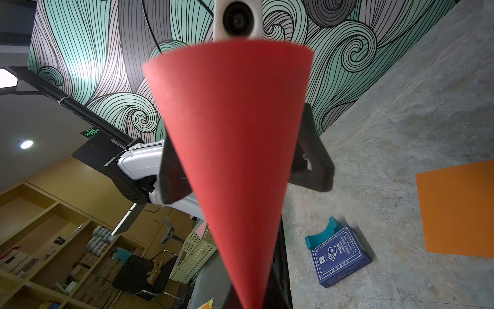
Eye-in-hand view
**do i go right to grab the orange paper seen at column 455, row 190? (Y/N)**
Y

**how much further forward from fingertips to the orange paper seen at column 455, row 190
Use cm.**
12.7 cm

